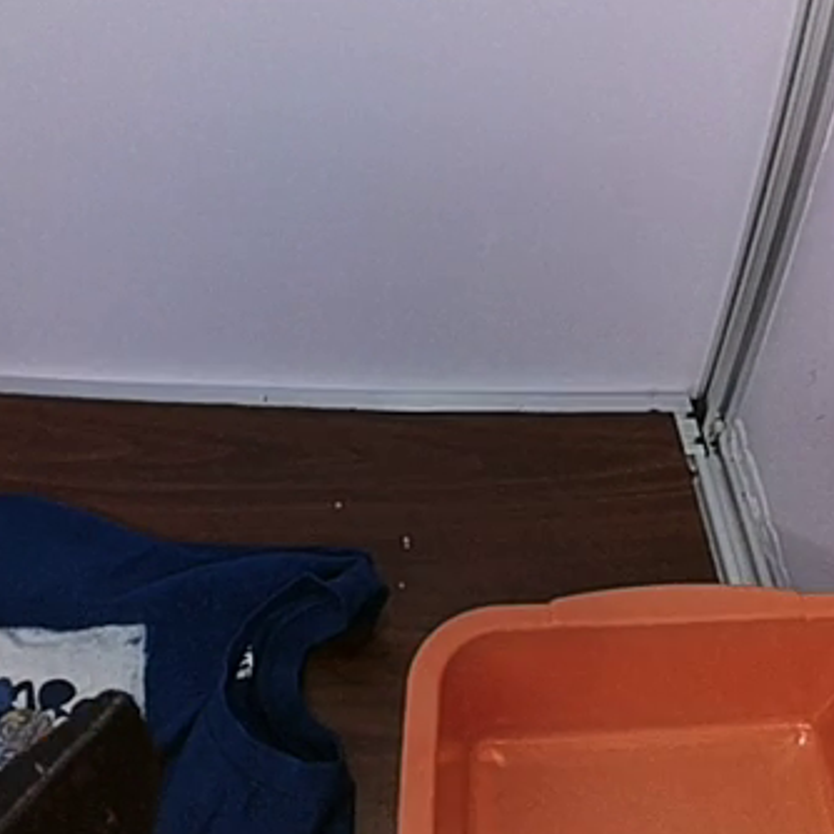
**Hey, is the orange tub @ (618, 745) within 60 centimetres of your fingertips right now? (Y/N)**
Y

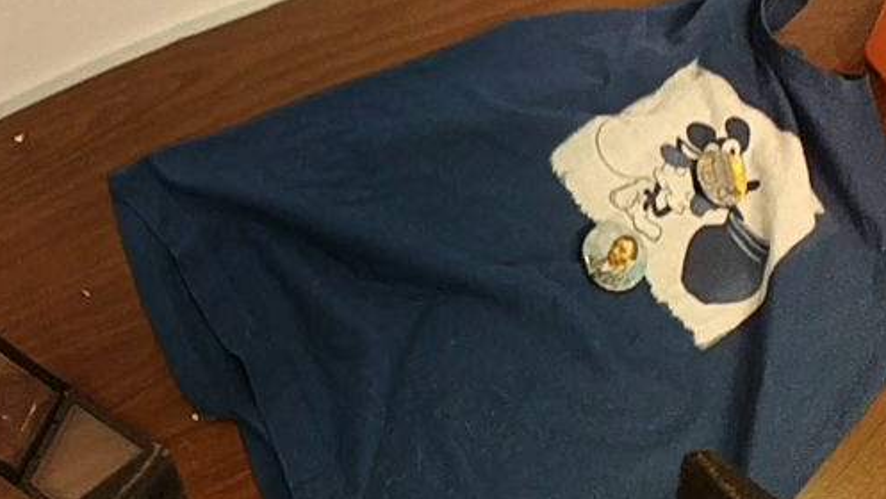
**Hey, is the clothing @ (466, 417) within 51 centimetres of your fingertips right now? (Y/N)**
Y

